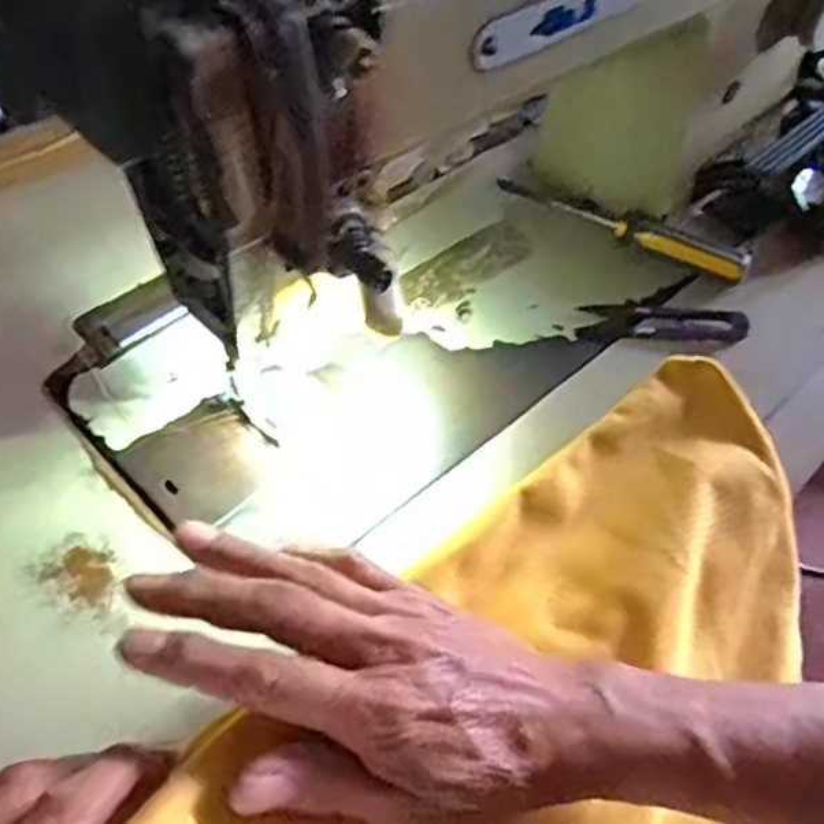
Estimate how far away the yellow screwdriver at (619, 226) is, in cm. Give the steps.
Edges: (497, 181), (747, 272)
True size parallel to the image plane ≈ 16.8 cm
Apparent size = √((747 − 497)² + (272 − 181)²) = 266 px
Focal length ≈ 810 px
Distance = focal length × true size ÷ apparent size = 810 × 16.8 ÷ 266 = 51.2 cm
